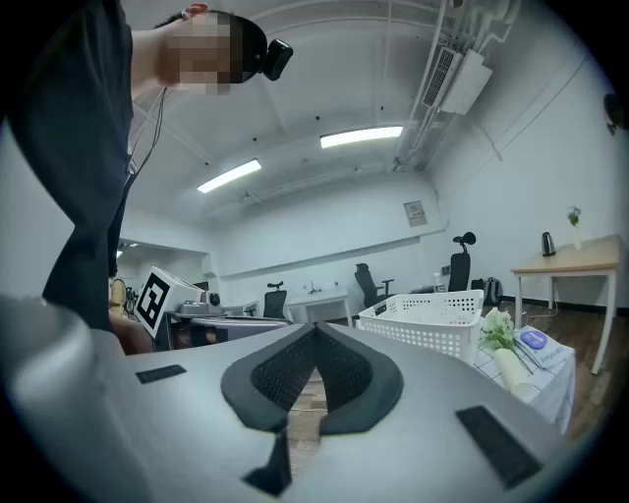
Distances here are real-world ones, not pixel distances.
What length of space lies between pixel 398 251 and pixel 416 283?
0.775 meters

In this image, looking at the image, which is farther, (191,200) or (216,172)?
(191,200)

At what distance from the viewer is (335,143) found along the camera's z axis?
6.031 ft

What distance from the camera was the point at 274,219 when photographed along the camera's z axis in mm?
3387

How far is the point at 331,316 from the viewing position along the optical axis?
3.075 metres

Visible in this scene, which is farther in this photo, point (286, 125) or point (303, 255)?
point (303, 255)

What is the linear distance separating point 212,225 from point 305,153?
3.183 meters

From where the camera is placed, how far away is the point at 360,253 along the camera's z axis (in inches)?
120.17

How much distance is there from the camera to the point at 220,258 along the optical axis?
3576 mm

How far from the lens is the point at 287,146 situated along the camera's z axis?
7.074 feet

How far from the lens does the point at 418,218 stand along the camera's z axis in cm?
283.5

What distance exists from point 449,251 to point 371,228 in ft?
6.245

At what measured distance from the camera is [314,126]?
1.989 m

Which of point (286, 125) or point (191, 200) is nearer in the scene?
point (286, 125)

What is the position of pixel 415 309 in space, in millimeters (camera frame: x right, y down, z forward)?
(405, 237, 520)

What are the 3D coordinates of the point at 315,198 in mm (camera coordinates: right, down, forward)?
(1, -1200, 3255)

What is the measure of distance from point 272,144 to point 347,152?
1450 millimetres

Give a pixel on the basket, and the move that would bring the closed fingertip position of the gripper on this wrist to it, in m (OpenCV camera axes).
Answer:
(432, 319), offset (0.453, 0.206, 0.346)
